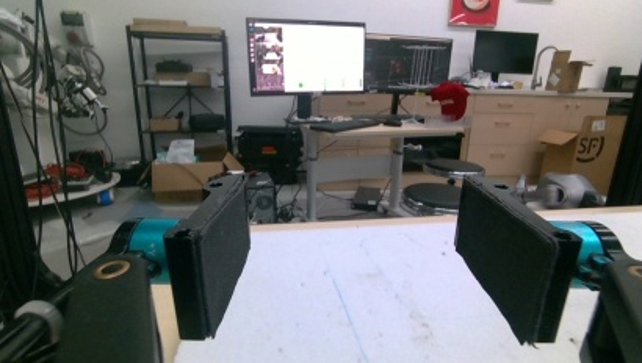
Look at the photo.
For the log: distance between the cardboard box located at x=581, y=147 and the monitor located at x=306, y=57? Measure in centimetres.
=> ~232.7 centimetres
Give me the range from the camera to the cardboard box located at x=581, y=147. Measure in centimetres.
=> ~263.0 centimetres
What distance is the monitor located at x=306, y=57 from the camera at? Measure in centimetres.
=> ~171.8 centimetres
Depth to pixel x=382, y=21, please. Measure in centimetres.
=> ~311.8 centimetres
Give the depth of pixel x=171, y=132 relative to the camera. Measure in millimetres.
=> ~2789 millimetres
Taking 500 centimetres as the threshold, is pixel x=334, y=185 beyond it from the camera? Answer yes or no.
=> no
